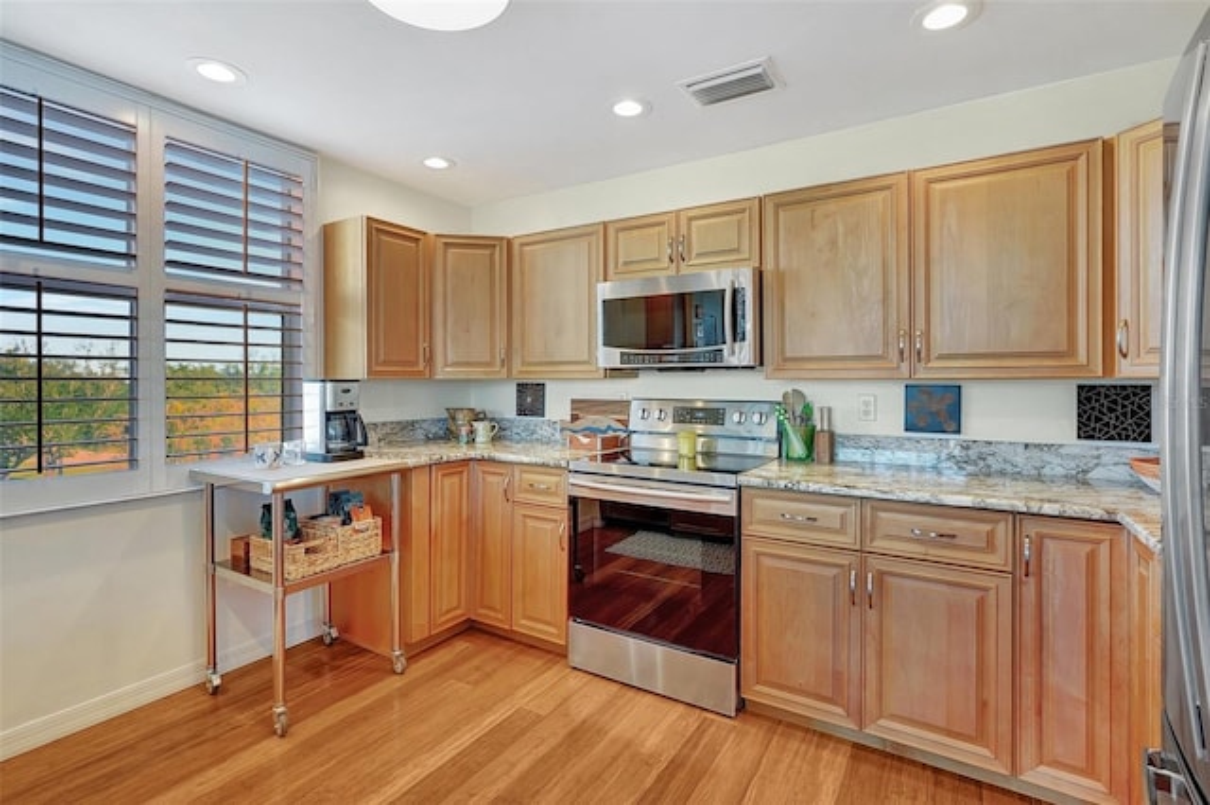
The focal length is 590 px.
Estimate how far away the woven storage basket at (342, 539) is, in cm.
259.6
